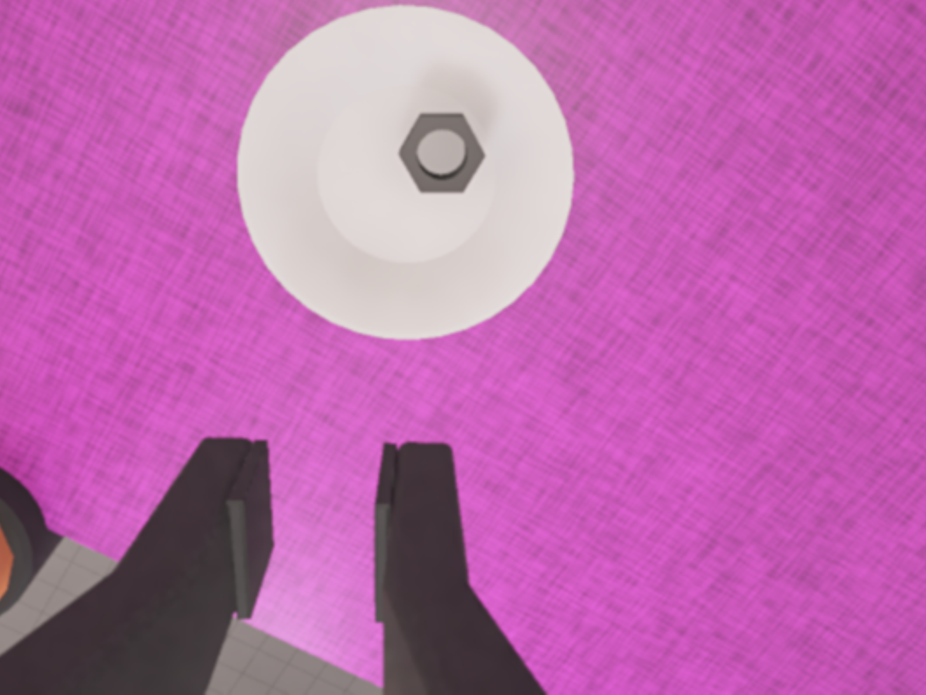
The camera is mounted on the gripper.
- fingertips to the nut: 0.217 m
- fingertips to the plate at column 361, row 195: 0.231 m
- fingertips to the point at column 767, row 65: 0.294 m
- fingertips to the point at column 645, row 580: 0.338 m
